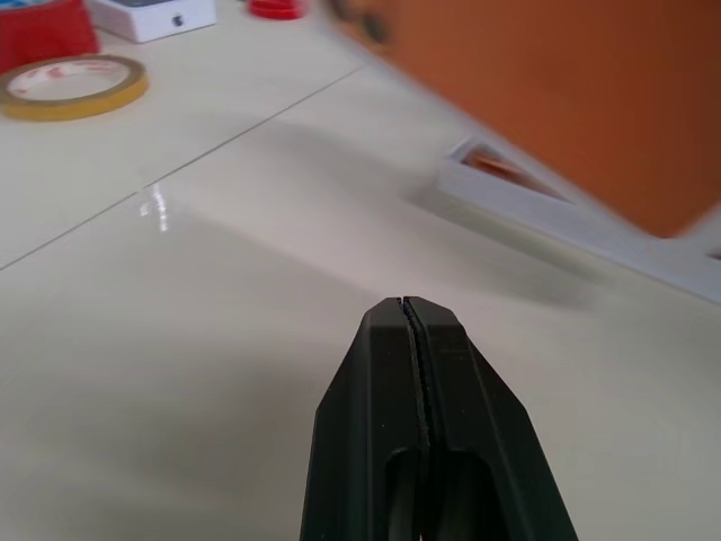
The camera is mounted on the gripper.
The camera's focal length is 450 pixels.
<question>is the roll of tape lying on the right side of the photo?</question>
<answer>no, it's on the left</answer>
<question>distance from camera to the surface at x=352, y=375? Tell me briefly.</question>
<answer>7.0 cm.</answer>
<question>how far away is the yellow tape roll @ x=73, y=86 from the surface at x=519, y=210
Tell me briefly.</question>
<answer>roughly 34.6 cm</answer>
<question>Please tell me the depth of the surface at x=559, y=257 as seen from the camera. Tell me briefly.</question>
<answer>Depth: 22.3 cm.</answer>
<question>What distance is the yellow tape roll @ x=73, y=86 from the camera at? Answer in a sentence.</question>
<answer>The depth is 34.3 cm.</answer>
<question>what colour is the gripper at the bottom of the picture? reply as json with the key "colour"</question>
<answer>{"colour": "black"}</answer>
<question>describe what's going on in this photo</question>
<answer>a closed black gripper points out over a shiny, pale surface with a thin dark line running across it. a blurry orange panel hangs into view at the upper right, above a white box-like object. at the upper left there's a roll of tape, something red and a white box with an apple logo.</answer>
